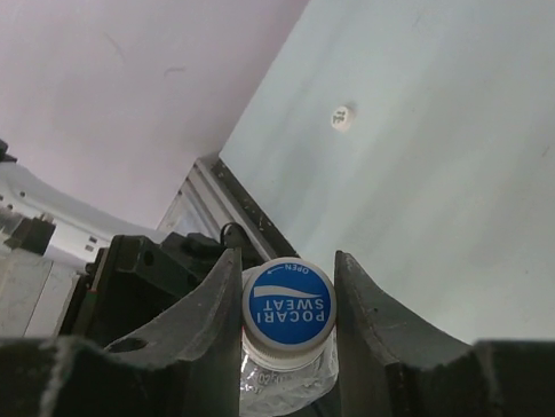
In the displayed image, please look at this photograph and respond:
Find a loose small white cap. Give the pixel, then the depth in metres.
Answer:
[340, 116], 0.566 metres

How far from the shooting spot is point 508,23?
0.424 meters

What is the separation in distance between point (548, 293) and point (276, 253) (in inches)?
13.18

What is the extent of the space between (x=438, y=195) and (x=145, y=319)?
0.988 feet

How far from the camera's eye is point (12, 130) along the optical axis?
67.9 centimetres

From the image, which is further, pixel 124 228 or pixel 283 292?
pixel 124 228

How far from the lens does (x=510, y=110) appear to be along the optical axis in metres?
0.396

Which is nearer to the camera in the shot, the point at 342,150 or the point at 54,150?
the point at 342,150

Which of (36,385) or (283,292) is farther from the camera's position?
(283,292)

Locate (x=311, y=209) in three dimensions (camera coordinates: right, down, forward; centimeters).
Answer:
(4.3, 0.1, 56.2)

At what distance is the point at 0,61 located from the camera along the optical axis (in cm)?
62.9

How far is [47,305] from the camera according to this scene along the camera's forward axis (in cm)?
16.7

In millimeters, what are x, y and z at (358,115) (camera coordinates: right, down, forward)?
(100, -114, 546)

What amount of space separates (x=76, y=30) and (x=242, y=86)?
0.273 metres

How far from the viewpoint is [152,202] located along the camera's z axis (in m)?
0.842

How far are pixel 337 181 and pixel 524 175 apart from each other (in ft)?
0.725

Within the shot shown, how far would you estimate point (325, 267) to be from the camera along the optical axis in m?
0.515

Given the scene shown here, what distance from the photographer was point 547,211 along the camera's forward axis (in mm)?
348
